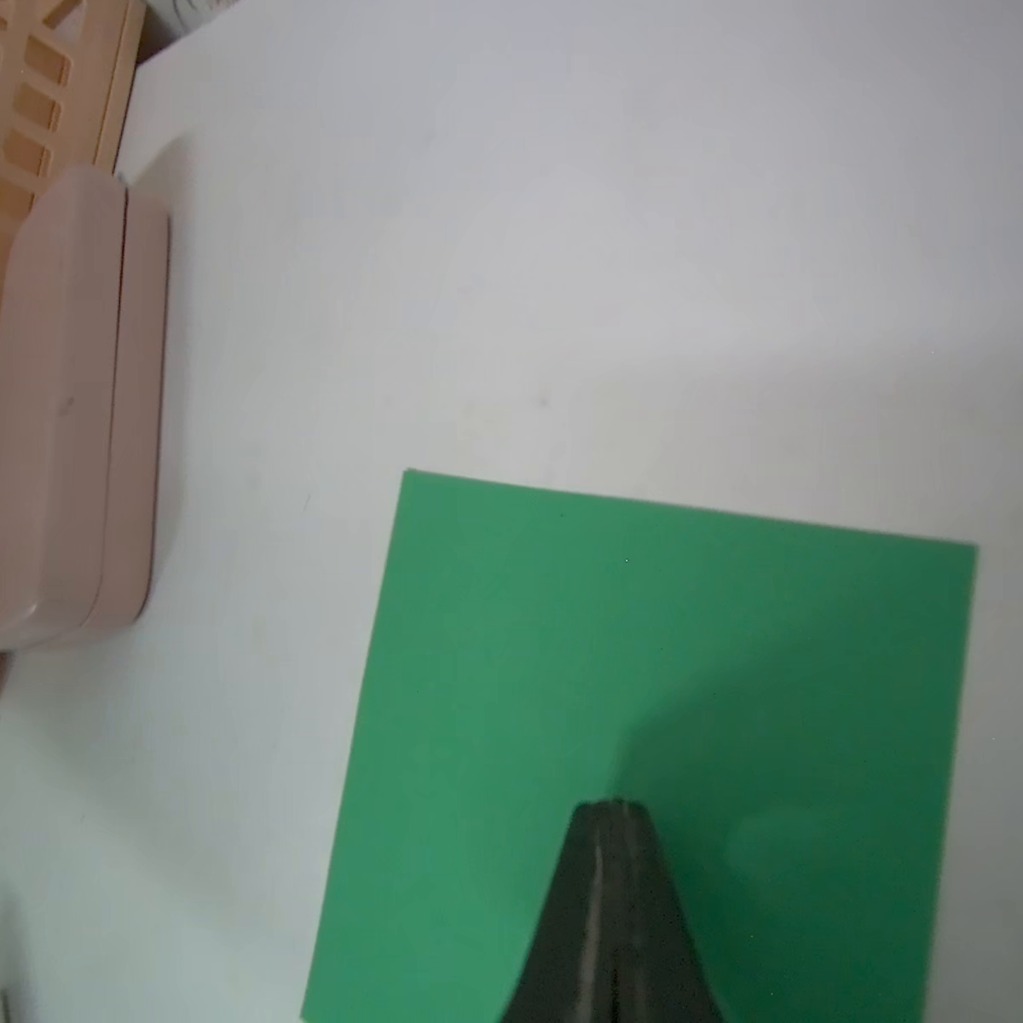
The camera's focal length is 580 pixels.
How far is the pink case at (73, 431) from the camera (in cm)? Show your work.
True span ≈ 15.3 cm
Endpoints: (50, 642), (102, 172)
Span in the image = √((102 − 50)² + (642 − 172)²) = 473 px
Depth = focal length × true span ÷ span in the image = 580 × 15.3 ÷ 473 = 18.8 cm
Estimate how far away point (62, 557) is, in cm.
17.6
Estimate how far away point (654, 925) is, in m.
0.069
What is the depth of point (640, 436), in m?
0.107
